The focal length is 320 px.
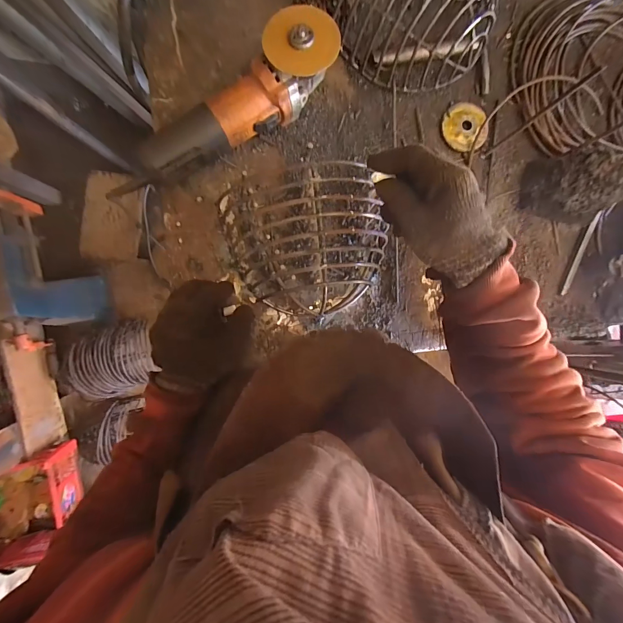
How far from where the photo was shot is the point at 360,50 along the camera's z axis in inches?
17.48

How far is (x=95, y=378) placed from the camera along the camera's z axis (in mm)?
1108

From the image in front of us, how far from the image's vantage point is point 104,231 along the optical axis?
1089 millimetres

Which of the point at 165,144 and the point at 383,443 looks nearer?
the point at 383,443

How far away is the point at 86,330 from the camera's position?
3.989 feet

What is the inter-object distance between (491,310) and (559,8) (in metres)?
0.536

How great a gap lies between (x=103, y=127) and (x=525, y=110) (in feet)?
4.589

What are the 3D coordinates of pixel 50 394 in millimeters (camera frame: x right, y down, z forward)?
(-885, 279, 1074)

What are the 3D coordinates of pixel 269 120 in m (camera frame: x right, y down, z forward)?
(-0.056, -0.251, 0.406)

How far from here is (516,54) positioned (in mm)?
482

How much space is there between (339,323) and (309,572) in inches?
15.11

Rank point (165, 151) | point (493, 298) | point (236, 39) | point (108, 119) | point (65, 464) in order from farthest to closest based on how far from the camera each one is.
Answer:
point (108, 119)
point (65, 464)
point (236, 39)
point (165, 151)
point (493, 298)

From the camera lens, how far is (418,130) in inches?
18.91

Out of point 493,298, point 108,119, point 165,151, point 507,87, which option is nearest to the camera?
point 493,298

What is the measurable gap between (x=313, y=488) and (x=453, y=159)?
1.720 feet

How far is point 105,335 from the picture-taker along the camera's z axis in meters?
1.119

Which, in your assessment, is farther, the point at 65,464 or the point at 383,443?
the point at 65,464

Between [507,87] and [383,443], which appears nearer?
[383,443]

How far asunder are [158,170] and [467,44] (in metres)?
0.439

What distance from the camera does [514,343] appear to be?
0.311 m

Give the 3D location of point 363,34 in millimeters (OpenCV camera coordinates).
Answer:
(72, -384, 428)

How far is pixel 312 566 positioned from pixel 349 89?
0.551 meters

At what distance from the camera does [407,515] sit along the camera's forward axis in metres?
0.151
